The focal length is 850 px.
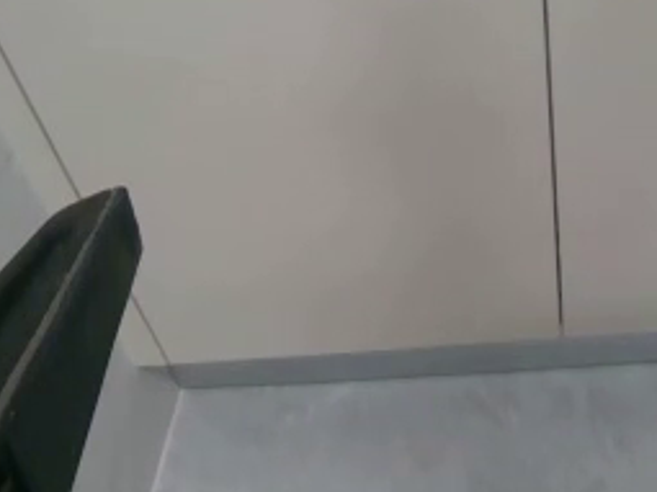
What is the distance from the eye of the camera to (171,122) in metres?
0.662

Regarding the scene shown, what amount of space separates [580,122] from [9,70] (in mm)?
438

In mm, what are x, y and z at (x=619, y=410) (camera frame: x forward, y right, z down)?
(835, 301, 171)

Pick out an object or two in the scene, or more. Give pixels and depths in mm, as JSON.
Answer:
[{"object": "cabinet doors", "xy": [544, 37], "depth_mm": 582}]

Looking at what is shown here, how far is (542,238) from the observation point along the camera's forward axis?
71.1 cm

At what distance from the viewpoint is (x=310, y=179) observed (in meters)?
0.688

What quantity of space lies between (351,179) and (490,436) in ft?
1.112

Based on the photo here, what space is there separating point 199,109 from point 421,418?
0.423 m

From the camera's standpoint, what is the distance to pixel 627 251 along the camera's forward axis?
0.712 meters

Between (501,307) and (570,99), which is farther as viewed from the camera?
(501,307)

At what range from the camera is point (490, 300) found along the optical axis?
0.769 meters

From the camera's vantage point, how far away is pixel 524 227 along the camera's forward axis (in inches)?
27.72

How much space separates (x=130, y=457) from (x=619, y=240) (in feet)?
1.720

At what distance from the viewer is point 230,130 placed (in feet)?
2.175

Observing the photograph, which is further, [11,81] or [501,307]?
[501,307]

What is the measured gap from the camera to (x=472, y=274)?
29.42 inches

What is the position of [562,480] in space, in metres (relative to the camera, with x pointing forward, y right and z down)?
(0.798, 0.231, 0.232)
